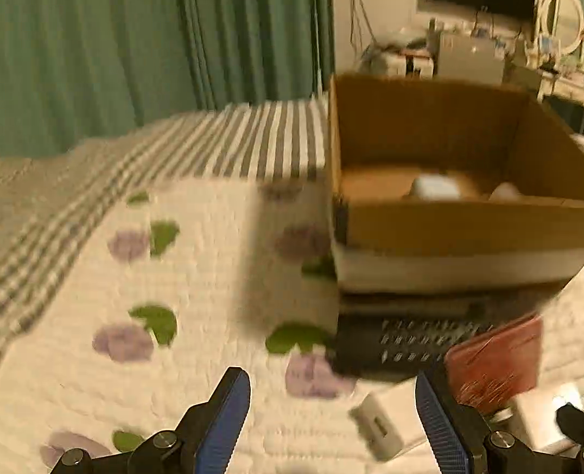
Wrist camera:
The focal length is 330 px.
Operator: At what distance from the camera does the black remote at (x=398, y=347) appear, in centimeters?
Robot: I'd estimate 20.4 centimeters.
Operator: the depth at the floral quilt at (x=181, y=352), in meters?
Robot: Somewhere near 0.213 meters.
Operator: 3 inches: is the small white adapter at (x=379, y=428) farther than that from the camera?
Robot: yes
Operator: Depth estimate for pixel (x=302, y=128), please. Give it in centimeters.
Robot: The camera is 44.4 centimeters from pixel (x=302, y=128).
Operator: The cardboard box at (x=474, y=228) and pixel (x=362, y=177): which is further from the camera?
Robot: Pixel (x=362, y=177) is farther.
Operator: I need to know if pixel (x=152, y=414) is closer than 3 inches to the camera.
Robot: no
